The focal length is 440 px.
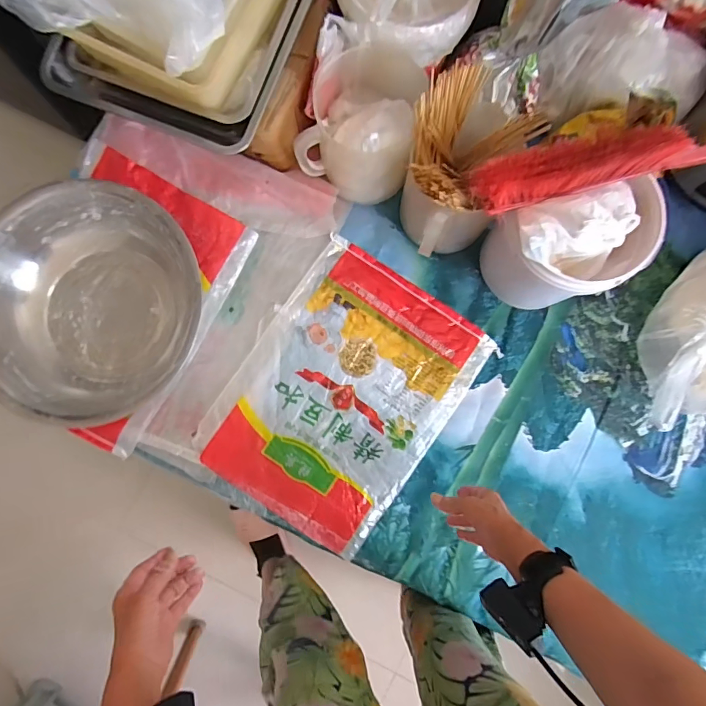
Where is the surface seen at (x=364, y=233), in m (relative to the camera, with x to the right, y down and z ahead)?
(0.017, -0.214, 0.806)

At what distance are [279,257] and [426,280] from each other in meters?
0.266

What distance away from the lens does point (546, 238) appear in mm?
606

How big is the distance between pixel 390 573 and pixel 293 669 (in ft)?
0.698

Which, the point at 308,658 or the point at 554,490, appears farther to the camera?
the point at 554,490

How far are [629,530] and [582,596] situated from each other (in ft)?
1.558

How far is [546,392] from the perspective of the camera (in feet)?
2.582

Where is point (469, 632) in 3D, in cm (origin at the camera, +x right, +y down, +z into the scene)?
(17.7, 42.9, 65.4)

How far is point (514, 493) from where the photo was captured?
769 millimetres

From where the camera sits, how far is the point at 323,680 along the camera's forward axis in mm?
602

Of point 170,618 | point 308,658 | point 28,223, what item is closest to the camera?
point 170,618

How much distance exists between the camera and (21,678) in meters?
1.049

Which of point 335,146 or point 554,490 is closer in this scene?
point 335,146

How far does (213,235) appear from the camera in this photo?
2.478 ft

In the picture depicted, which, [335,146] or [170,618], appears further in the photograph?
[335,146]

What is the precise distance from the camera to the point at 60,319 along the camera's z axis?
0.759 metres

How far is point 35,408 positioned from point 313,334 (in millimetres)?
459

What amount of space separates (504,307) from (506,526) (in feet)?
1.380

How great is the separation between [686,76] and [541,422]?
55.7 cm

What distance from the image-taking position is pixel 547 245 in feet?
2.015

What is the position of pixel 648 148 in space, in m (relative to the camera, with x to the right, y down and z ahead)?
(0.354, -0.245, 0.560)

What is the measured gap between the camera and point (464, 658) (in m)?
0.583

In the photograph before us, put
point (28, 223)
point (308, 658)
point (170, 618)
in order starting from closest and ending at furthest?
point (170, 618), point (308, 658), point (28, 223)
